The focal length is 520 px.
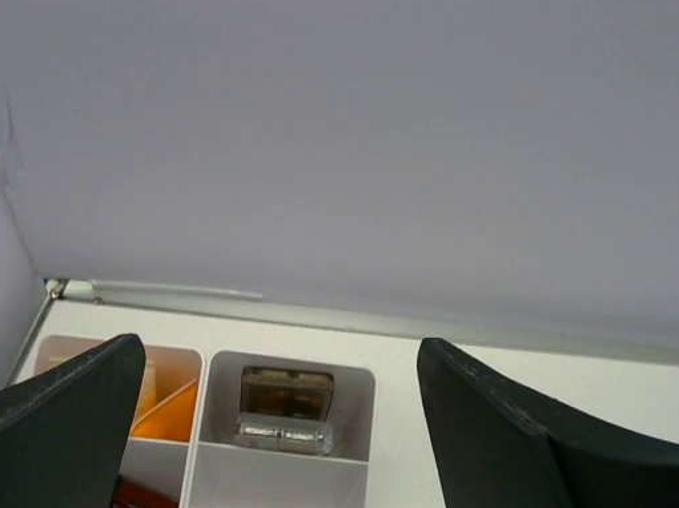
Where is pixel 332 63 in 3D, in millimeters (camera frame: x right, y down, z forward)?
(-5, -117, 327)

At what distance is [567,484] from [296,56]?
0.993 feet

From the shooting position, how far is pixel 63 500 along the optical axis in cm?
9.4

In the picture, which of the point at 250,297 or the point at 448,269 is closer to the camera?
the point at 448,269

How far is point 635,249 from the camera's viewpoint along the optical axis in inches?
17.10

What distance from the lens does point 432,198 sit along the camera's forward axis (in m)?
0.40

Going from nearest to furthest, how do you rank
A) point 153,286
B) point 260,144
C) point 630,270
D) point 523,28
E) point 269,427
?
point 269,427 → point 523,28 → point 260,144 → point 630,270 → point 153,286

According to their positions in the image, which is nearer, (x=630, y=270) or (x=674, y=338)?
(x=630, y=270)

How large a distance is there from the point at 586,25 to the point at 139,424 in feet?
1.09

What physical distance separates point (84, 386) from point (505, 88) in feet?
1.01

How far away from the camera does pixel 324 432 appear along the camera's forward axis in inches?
10.57

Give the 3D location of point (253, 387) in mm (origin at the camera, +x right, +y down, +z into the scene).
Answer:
(-48, 75, 285)

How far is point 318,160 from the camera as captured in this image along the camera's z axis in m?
0.38

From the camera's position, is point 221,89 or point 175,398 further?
point 221,89

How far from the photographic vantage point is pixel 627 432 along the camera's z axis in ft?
0.28

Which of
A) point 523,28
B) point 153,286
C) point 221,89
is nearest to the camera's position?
point 523,28

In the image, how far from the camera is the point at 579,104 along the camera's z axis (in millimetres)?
343

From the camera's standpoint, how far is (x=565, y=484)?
0.229ft

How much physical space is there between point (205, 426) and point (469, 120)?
0.25 meters

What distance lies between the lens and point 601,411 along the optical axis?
1.476 feet

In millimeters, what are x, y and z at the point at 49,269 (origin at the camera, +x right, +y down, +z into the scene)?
(-279, 14, 480)

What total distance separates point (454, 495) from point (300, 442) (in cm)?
16.8

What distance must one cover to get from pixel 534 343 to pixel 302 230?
245mm
